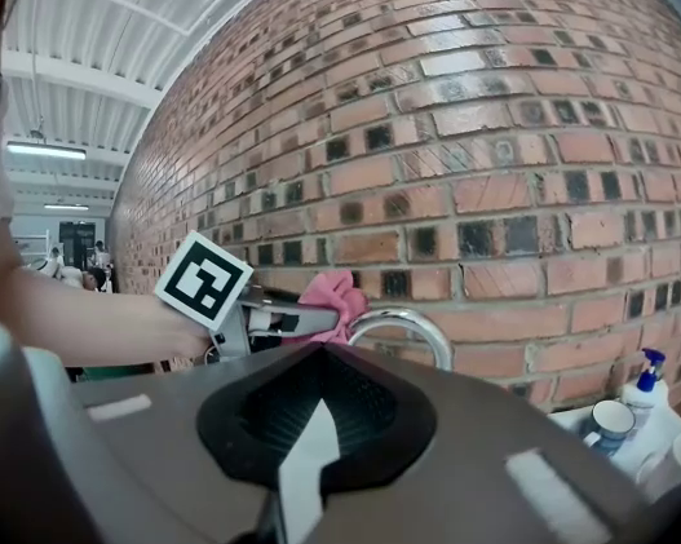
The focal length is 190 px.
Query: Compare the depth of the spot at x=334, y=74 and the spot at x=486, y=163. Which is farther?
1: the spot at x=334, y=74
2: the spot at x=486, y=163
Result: 1
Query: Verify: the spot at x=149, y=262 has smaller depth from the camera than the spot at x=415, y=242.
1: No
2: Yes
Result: 1
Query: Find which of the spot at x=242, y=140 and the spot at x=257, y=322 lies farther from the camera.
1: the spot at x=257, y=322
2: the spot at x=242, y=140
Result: 2
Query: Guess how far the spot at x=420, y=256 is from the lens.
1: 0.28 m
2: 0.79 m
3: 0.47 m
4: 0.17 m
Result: 1
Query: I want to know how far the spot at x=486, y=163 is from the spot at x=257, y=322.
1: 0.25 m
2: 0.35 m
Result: 2
